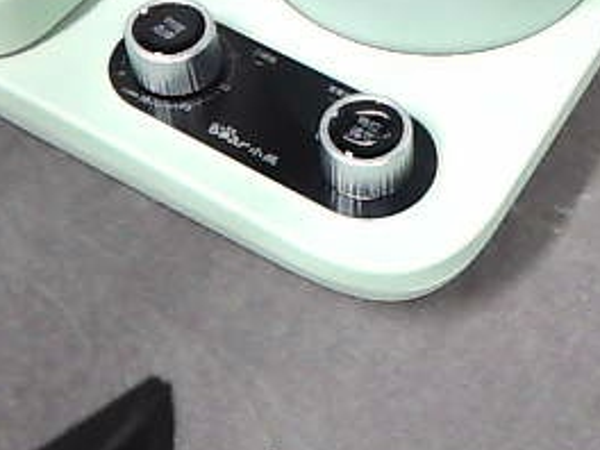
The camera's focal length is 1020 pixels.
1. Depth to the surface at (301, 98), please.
382 mm
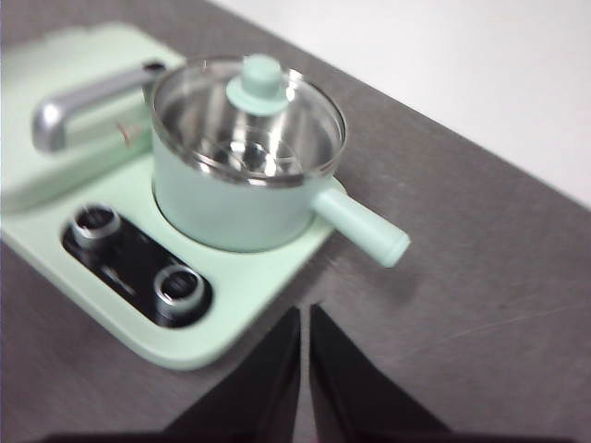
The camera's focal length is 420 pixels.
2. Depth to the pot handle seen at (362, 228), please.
324 mm
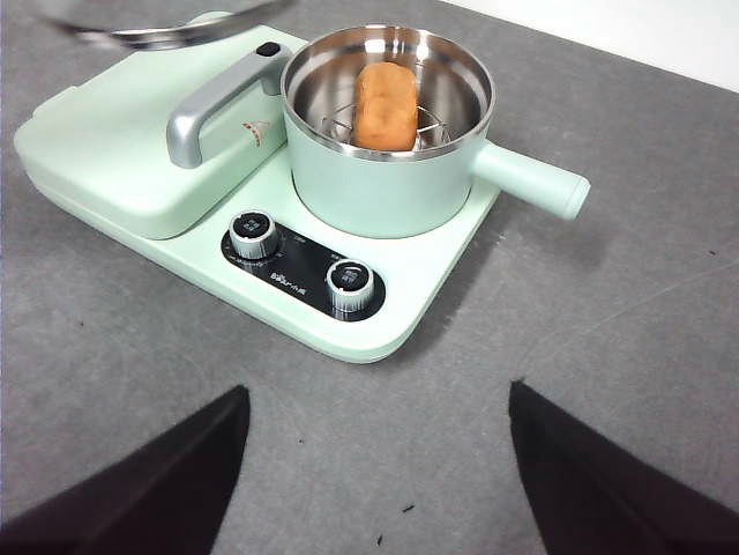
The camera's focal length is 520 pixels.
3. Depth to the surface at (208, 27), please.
350 mm
